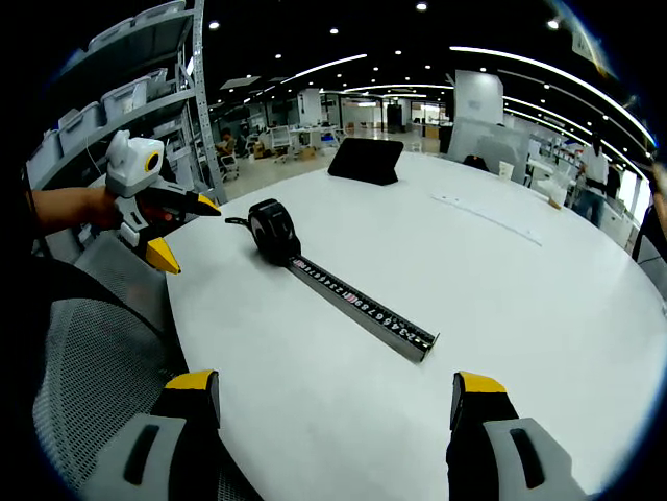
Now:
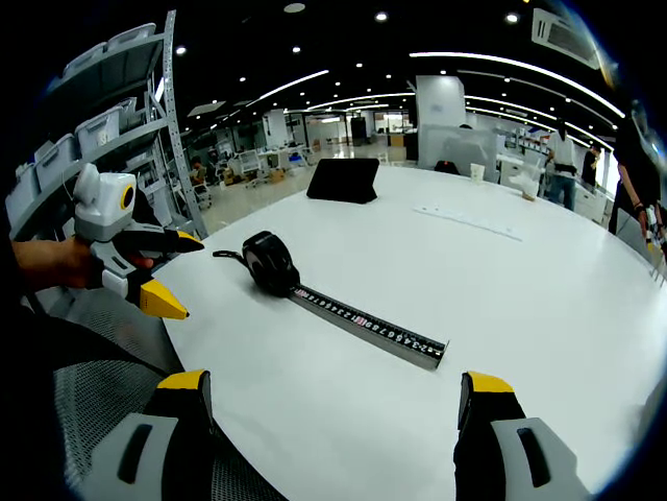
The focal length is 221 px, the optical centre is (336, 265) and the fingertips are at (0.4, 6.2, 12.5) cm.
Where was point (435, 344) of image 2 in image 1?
[425, 334]
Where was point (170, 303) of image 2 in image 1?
[166, 259]
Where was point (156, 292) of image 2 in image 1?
[158, 249]
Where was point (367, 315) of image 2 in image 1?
[359, 293]
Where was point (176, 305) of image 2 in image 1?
[171, 261]
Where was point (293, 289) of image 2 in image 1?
[292, 259]
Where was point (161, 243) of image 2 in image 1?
[180, 204]
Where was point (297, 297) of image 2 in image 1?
[295, 268]
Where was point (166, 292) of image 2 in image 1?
[166, 250]
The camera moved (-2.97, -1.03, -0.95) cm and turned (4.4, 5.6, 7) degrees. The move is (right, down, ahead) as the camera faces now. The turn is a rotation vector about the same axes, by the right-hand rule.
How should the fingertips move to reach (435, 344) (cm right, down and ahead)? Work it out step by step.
In image 1: (425, 334)
Lens distortion: too large to triangulate
Depth by eye ≈ 20.5 cm
Right of the camera ≈ 10.4 cm
Down from the camera ≈ 8.3 cm
From the fingertips = (right, down, depth) - fingertips = (10.4, 8.3, 20.5) - (0.4, 6.2, 12.5) = (10.0, 2.1, 8.0) cm
Would closing now pinch that exact spot? no
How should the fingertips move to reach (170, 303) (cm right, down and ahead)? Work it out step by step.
In image 1: (166, 259)
Lens distortion: too large to triangulate
Depth by eye ≈ 14.3 cm
Right of the camera ≈ -13.7 cm
Down from the camera ≈ 3.1 cm
From the fingertips = (right, down, depth) - fingertips = (-13.7, 3.1, 14.3) - (0.4, 6.2, 12.5) = (-14.1, -3.1, 1.8) cm
Would closing now pinch that exact spot? no
